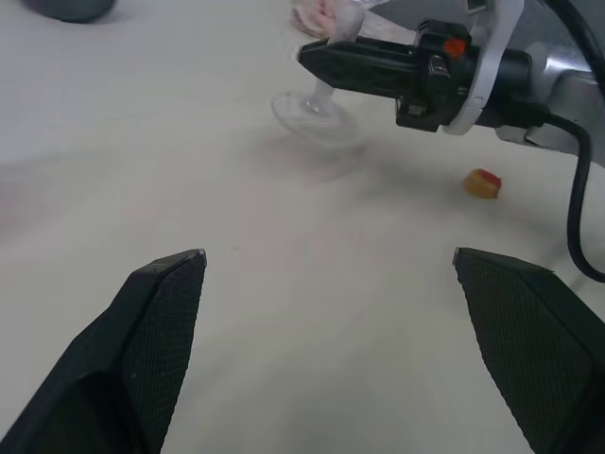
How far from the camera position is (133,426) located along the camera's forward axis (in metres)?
0.06

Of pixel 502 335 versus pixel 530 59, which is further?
pixel 530 59

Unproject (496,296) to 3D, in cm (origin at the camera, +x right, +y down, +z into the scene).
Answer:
(4.4, 1.5, 8.3)

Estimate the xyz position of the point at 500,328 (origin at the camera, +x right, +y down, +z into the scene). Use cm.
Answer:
(4.4, 2.2, 8.2)

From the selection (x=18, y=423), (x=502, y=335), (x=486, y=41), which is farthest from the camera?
(x=486, y=41)

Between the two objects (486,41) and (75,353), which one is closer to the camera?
(75,353)

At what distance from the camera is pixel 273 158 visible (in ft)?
1.08

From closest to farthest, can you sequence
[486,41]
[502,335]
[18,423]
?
[18,423] < [502,335] < [486,41]

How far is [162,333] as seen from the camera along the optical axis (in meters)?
0.07

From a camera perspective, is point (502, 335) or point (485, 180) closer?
point (502, 335)

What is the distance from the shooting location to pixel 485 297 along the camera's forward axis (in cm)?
8.8

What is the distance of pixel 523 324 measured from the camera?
7.3cm

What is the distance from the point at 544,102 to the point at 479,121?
4.1cm

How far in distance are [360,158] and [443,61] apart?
5.29 inches

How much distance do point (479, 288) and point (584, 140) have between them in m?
0.22

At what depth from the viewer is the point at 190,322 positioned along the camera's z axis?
3.55 inches

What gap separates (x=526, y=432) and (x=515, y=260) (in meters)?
0.04

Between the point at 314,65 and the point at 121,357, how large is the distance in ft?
0.76

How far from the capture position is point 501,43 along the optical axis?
8.90 inches

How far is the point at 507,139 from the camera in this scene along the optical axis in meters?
0.27

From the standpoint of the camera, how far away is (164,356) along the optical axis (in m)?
0.07

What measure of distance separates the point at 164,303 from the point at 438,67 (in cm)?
22.7

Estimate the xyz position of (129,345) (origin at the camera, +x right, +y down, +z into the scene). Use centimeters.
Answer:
(-2.8, 1.9, 6.0)
